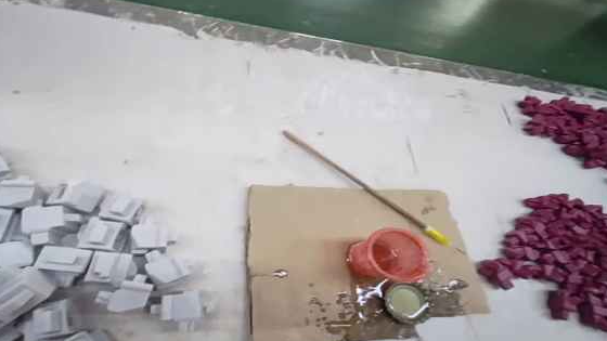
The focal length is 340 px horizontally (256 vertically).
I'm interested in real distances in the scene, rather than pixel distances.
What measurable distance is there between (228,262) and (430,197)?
157 millimetres

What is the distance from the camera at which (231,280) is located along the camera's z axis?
0.181m

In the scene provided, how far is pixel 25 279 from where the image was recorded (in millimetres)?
126

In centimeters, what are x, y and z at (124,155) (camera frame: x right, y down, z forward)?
(-11.1, -1.2, 20.0)

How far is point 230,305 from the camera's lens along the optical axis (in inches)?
6.81

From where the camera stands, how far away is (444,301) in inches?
8.28

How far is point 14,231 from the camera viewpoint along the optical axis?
0.149m

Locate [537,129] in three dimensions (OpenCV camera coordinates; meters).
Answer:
(0.219, -0.050, 0.344)

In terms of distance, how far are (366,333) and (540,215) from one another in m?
0.192

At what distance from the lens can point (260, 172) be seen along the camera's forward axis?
0.743ft

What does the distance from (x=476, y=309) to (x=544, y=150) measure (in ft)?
0.744

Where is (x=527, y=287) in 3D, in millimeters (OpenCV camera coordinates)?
(158, 111, 247)

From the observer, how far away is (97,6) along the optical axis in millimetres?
257

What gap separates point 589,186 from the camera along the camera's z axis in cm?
33.9

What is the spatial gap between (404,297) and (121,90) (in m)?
0.254

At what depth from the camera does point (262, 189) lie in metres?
0.215
